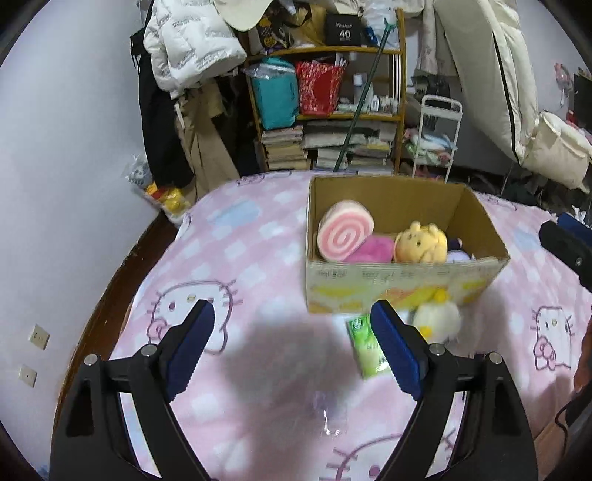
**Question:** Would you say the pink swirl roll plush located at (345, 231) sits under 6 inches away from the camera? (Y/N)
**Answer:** N

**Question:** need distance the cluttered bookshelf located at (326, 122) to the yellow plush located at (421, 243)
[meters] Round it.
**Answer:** approximately 0.92 meters

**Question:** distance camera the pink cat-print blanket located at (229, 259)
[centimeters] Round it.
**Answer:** approximately 36 centimeters

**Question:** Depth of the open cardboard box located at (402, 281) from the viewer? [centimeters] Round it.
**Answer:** approximately 20 centimeters

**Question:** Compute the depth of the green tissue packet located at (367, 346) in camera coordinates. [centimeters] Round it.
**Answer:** approximately 22 centimeters

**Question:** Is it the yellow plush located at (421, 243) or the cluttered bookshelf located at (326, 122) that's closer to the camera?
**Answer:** the yellow plush

